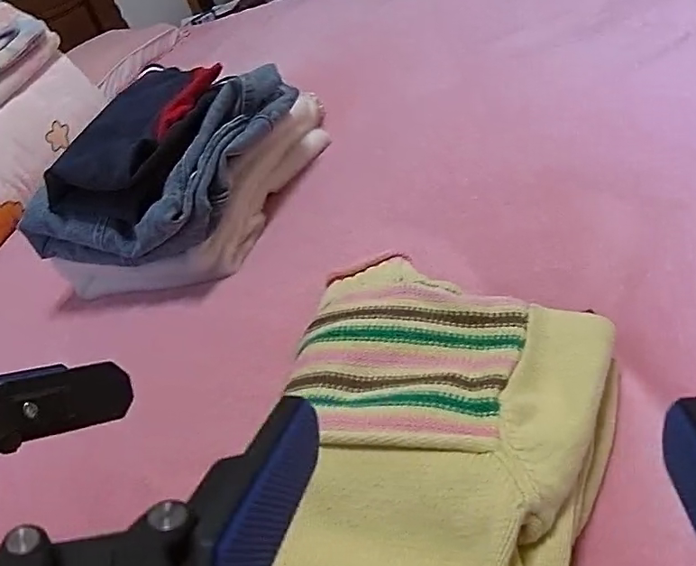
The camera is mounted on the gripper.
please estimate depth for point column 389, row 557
21.1 centimetres or so.
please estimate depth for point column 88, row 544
7.8 centimetres or so.
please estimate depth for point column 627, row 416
24.4 centimetres or so.
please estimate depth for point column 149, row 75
59.0 centimetres or so.
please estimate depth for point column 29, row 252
77.9 centimetres or so.
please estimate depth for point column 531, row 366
24.9 centimetres or so.
